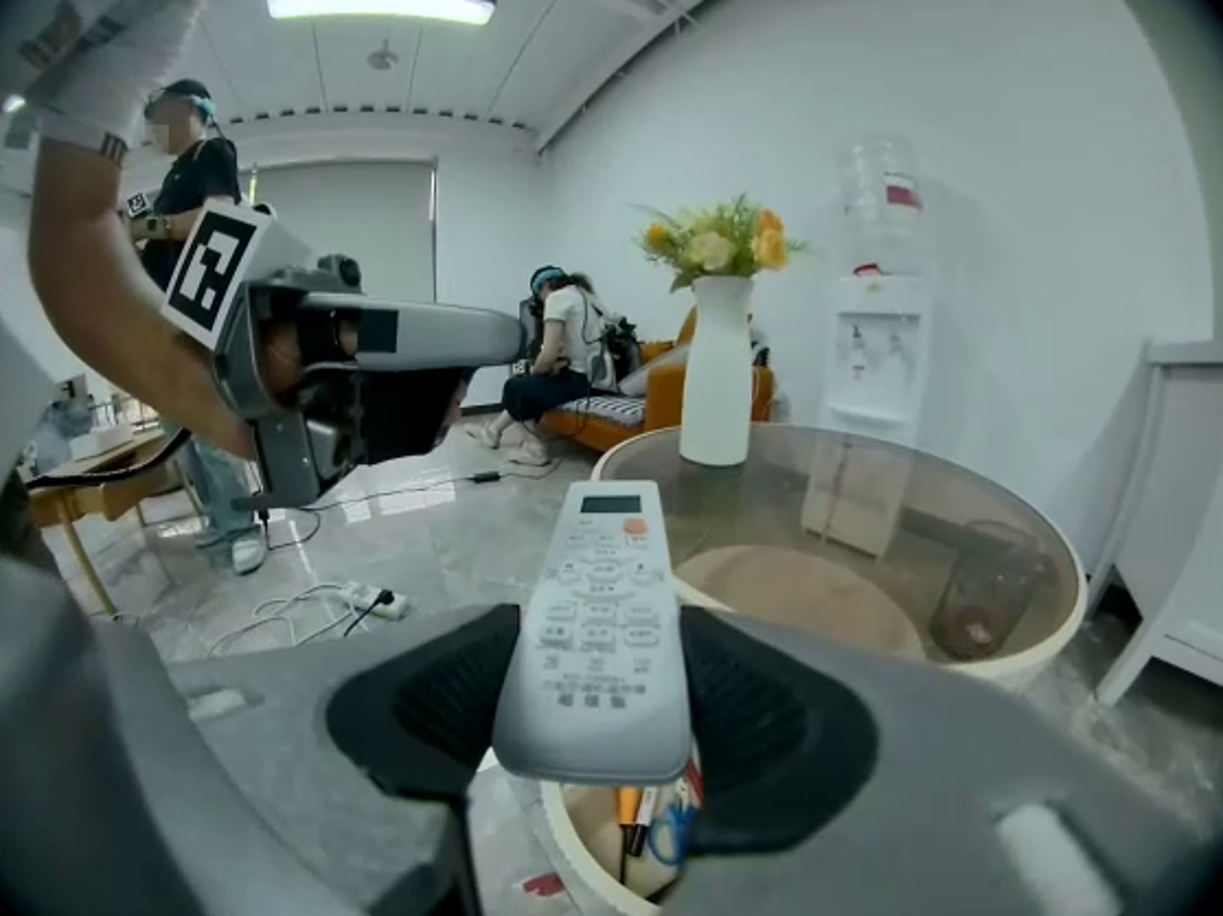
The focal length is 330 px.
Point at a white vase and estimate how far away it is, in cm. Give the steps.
Position in the image: (717, 399)
Opposite edges: (688, 367), (751, 373)
Span in pixels = √((751 − 688)² + (373 − 367)²) = 63 px
Physical span ≈ 8.1 cm
Depth = focal length × physical span ÷ span in pixels = 330 × 8.1 ÷ 63 = 42.4 cm
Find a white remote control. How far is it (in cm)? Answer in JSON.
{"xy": [590, 706], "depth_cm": 7.4}
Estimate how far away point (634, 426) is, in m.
1.208
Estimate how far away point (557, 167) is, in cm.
269.8
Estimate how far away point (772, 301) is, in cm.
134.9
